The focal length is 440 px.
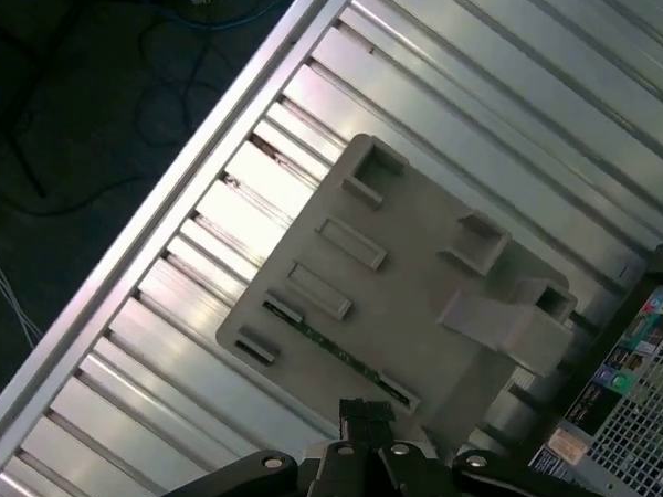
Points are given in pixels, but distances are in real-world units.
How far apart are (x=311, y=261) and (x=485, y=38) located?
0.778 feet

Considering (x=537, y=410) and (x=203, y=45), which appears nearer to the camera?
(x=537, y=410)

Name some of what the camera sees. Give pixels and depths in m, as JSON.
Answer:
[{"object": "grey tray", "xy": [427, 289], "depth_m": 0.353}]

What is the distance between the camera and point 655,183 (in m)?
0.365

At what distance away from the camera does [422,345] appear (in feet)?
1.156

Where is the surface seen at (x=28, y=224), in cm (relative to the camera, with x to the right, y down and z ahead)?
(-79.4, -6.2, 114.4)

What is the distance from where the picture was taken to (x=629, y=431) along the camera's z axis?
0.929 feet

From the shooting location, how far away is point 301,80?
1.187 ft

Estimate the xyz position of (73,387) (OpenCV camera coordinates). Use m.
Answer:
(-0.210, 0.113, 0.354)

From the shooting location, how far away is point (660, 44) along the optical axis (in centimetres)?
36.6

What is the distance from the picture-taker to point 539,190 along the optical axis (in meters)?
0.363

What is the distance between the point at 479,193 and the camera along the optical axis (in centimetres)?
36.3

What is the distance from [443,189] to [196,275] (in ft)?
0.701

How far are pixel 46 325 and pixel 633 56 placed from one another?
1318 millimetres

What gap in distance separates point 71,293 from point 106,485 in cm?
93.4

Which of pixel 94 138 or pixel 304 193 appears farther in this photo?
pixel 94 138

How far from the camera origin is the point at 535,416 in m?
0.360

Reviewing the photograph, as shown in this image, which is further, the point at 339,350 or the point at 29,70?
the point at 29,70
